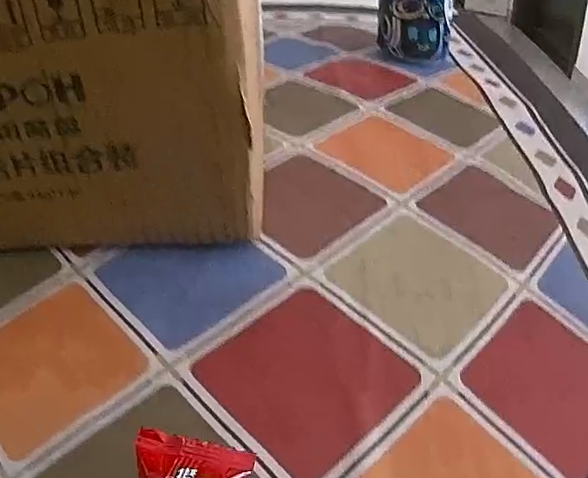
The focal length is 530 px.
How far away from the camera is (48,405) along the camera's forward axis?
17.9cm

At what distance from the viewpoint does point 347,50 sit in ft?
1.477

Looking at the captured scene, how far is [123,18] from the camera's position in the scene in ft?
0.554

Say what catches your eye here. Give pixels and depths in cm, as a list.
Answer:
- brown cardboard box (35,108): 18.9 cm
- chequered tablecloth (355,367): 19.9 cm

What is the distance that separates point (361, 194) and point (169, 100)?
0.409 feet

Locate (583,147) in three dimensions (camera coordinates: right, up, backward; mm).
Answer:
(213, 77, -347)

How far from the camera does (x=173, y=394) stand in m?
0.186

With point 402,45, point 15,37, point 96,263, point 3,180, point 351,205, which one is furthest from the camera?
point 402,45

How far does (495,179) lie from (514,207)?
0.026 m

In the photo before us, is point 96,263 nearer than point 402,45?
Yes

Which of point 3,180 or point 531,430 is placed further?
point 3,180

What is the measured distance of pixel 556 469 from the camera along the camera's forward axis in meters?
0.168

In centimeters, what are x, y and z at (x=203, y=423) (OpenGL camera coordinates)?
(-3.1, -6.4, -17.7)

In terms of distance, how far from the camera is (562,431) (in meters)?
0.180

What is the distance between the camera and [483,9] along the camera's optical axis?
10.485 feet

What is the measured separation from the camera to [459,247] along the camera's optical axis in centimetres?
25.5

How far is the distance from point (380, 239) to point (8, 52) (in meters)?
0.182

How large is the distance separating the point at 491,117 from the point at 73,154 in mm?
289
